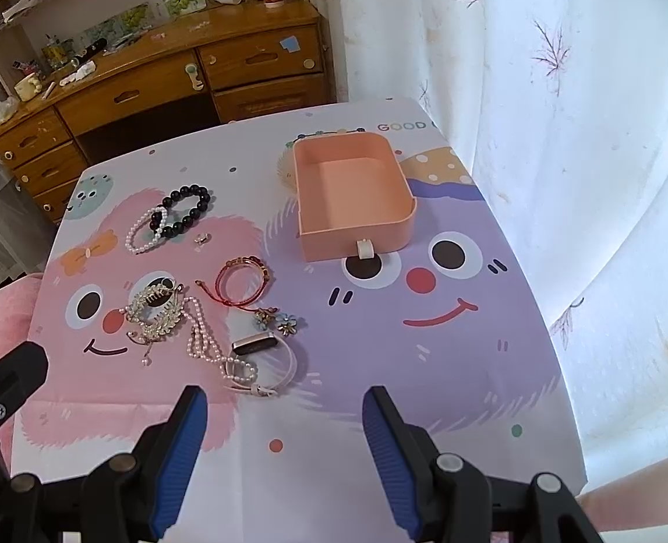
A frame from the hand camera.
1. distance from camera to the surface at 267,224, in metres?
0.442 metres
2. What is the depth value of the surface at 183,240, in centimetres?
43.7 centimetres
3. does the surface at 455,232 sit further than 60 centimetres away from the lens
No
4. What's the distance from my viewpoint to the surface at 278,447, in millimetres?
292 millimetres
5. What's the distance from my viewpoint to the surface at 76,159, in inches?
37.5 inches
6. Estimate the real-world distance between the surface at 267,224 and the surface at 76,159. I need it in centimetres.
100.1 centimetres
